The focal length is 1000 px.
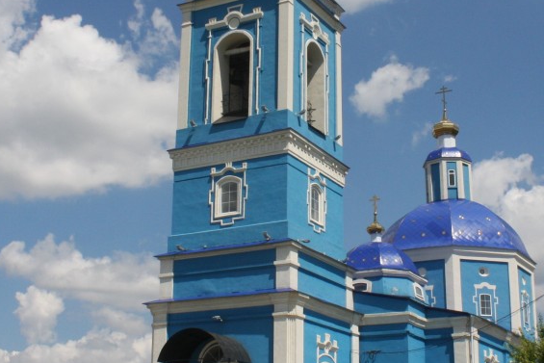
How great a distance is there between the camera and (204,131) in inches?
1111

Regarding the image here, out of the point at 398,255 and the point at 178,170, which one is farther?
the point at 398,255

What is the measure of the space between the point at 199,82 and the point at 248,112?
1844 mm

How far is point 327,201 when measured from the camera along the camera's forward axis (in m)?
28.8

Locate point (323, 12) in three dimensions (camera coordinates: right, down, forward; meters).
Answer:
(1.56, -5.17, 30.38)

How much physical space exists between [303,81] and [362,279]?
7.70 meters

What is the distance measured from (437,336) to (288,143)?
8.22 metres

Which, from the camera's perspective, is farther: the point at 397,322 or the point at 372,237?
the point at 372,237

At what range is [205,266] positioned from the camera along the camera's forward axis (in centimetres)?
2699

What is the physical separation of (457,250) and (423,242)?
4.64 feet

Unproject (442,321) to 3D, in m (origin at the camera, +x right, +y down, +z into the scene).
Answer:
(5.21, 4.26, 30.53)

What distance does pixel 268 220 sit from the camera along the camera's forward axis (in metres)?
26.6

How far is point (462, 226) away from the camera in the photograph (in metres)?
38.2

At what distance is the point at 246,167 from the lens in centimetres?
2733

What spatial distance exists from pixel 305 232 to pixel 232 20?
6.63 meters

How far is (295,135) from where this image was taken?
2707cm

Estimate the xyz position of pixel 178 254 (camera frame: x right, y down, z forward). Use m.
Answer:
(-2.52, 1.98, 27.29)

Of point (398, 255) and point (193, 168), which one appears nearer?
point (193, 168)

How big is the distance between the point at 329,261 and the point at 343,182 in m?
2.84

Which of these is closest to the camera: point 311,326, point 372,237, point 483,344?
point 311,326

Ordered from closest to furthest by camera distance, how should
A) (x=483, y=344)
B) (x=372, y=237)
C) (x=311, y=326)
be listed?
(x=311, y=326) < (x=483, y=344) < (x=372, y=237)

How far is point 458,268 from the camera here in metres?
37.2

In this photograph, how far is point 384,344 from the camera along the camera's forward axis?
29.3m
